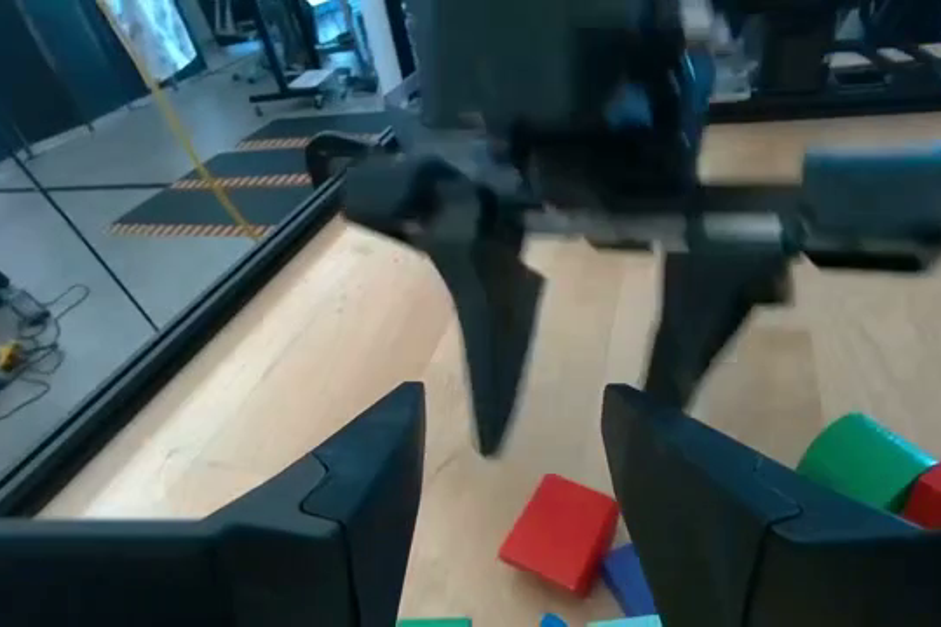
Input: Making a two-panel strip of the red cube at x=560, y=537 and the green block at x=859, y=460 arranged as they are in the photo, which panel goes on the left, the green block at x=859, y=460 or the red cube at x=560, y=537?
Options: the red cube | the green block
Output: the red cube
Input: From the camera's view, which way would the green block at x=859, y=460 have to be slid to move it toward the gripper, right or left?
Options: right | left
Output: left
